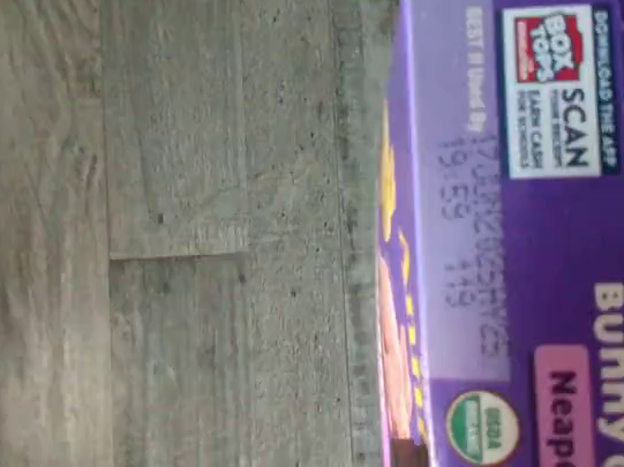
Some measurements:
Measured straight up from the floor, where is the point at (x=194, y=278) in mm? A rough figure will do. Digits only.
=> 0
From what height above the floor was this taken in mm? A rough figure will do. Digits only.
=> 427
